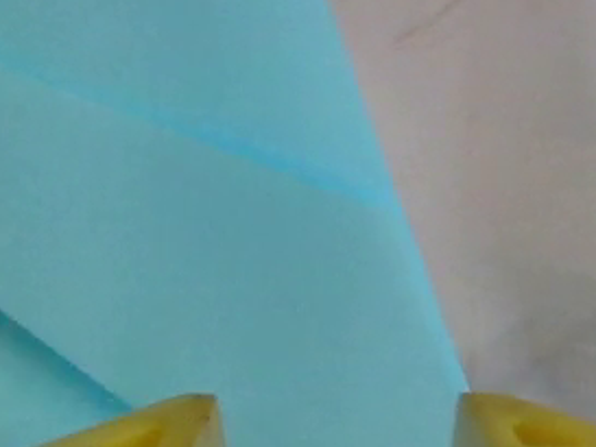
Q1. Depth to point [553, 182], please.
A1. 11.0 in

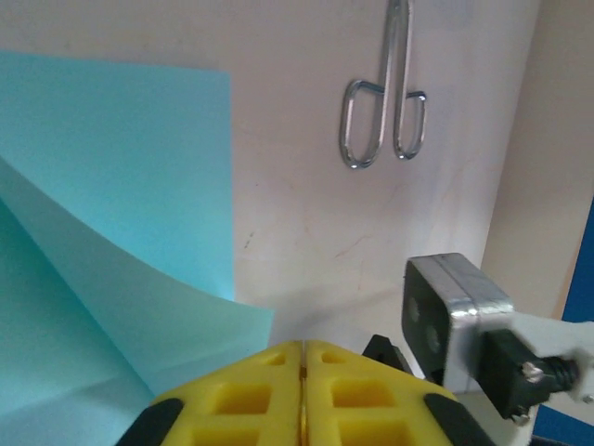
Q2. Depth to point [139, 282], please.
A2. 4.4 in

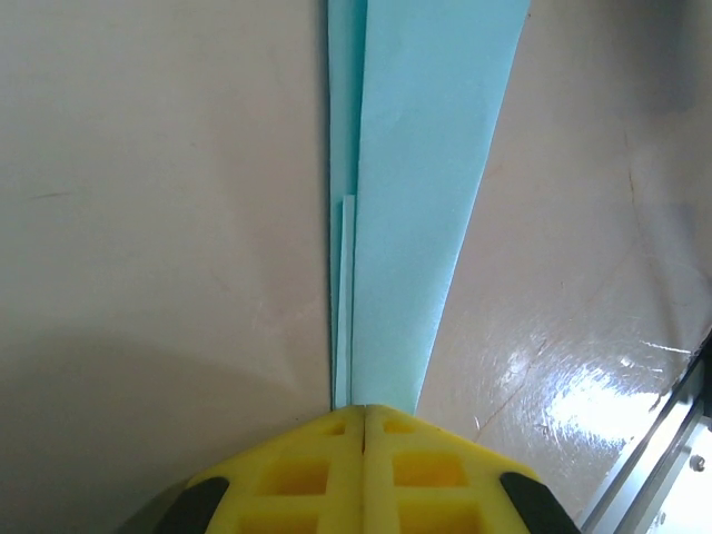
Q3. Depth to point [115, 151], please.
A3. 2.4 in

